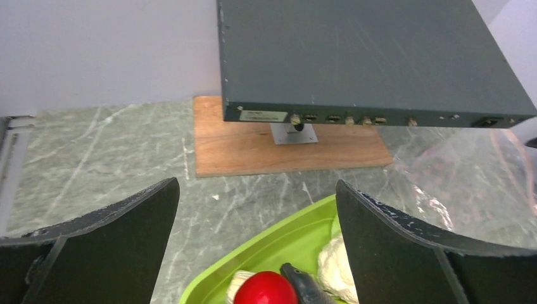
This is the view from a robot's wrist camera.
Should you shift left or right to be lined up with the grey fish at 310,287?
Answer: right
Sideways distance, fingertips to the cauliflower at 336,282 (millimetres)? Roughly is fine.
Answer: right: 104
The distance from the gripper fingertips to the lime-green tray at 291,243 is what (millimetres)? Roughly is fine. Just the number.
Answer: 354
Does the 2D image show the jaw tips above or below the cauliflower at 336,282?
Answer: above
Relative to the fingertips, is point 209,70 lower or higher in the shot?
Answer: higher
